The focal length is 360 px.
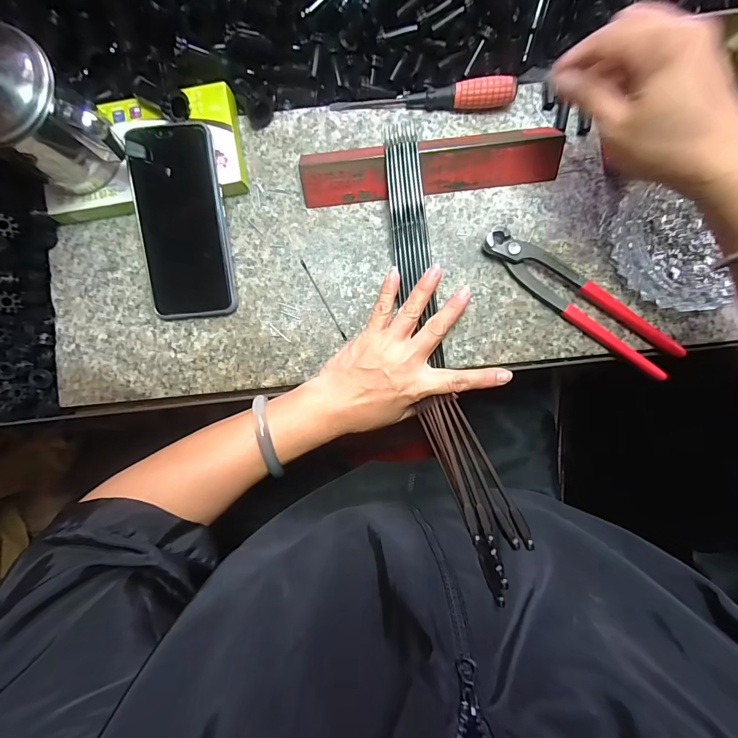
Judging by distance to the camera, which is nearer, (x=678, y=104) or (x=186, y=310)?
(x=678, y=104)

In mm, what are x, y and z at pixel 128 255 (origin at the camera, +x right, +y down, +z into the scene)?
(-226, -106, 341)

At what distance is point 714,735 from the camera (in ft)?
0.497

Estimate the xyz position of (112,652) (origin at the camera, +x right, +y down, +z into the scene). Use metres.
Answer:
(-0.146, 0.162, 0.207)

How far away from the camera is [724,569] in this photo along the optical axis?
0.797 ft

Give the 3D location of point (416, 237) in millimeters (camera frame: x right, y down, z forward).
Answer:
(41, -116, 320)

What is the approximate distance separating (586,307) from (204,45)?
1.356 feet

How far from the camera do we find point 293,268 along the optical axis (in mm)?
338

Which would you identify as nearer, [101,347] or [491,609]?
[491,609]

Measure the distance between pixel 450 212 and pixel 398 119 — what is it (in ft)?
0.331

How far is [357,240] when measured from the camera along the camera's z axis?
13.29 inches

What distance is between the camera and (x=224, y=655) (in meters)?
0.183

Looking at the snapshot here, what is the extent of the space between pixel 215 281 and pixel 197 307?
0.030m

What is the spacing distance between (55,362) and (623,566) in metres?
0.481

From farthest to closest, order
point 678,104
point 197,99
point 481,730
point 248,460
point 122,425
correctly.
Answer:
point 122,425, point 197,99, point 248,460, point 678,104, point 481,730

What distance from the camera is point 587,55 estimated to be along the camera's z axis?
22.9 centimetres

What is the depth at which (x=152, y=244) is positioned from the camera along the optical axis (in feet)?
1.053

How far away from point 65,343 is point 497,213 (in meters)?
0.420

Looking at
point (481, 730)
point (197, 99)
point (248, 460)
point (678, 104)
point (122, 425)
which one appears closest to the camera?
point (481, 730)

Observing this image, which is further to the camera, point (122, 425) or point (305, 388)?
point (122, 425)

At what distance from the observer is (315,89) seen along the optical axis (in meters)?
0.341

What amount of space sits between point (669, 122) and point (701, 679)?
28.7 centimetres

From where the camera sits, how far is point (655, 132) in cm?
21.3
